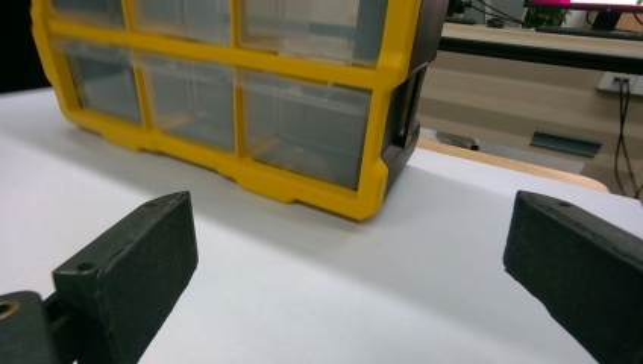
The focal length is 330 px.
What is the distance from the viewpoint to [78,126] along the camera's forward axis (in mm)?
411

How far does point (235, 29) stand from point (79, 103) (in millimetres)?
261

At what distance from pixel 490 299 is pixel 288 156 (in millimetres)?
181

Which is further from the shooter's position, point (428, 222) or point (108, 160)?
point (108, 160)

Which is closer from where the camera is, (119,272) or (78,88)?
(119,272)

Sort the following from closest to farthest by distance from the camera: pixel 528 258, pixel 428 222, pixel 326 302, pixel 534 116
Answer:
pixel 528 258 < pixel 326 302 < pixel 428 222 < pixel 534 116

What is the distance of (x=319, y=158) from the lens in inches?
10.58

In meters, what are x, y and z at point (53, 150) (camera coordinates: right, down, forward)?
(-0.282, -0.032, 0.345)

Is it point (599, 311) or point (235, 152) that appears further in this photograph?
point (235, 152)

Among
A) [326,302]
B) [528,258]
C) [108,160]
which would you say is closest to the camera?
[528,258]

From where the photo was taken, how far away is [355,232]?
257 millimetres

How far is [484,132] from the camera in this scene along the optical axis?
1313 millimetres

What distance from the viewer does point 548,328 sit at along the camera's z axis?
0.189 meters

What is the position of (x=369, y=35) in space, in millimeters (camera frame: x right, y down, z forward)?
(31, -94, 212)

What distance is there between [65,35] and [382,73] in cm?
34.4

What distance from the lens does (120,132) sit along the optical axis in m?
0.350

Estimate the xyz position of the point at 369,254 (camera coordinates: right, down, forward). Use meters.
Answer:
(0.035, 0.052, 0.236)

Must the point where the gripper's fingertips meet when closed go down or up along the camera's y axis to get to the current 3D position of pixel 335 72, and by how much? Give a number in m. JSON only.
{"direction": "up", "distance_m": 0.081}

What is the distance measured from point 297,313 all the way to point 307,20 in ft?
0.625

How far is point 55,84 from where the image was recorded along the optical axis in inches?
14.69

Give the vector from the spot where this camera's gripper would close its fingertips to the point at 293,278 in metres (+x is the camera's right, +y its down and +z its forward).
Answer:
(-0.026, 0.055, 0.098)

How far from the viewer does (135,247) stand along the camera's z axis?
67 millimetres

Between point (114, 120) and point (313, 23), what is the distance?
0.863 ft

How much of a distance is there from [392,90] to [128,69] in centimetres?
26.9

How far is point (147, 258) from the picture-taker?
0.071 metres

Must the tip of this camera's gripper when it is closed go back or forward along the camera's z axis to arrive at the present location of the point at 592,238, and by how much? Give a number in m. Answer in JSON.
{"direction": "back", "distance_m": 0.042}

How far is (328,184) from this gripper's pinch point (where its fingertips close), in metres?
0.158
